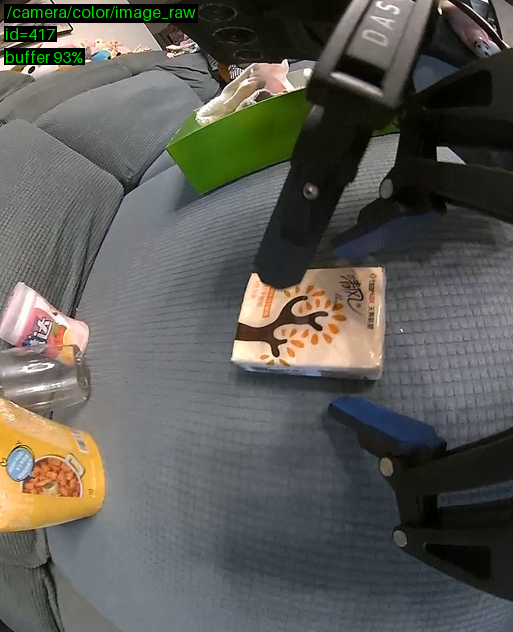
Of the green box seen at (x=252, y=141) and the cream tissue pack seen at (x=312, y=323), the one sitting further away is the green box.
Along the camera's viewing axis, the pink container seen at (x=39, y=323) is 20.2cm out.
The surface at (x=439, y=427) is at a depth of 9.2cm.
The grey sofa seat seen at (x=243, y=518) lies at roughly 11.0cm from the camera.
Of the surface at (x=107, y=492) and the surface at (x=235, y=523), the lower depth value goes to the surface at (x=235, y=523).
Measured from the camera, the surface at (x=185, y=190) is 30.8cm away.
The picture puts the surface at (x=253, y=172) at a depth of 25.7cm.
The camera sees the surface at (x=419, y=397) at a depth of 10.4cm.
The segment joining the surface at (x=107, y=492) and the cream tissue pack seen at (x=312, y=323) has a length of 20.6cm.
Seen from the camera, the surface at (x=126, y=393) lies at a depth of 19.0cm.
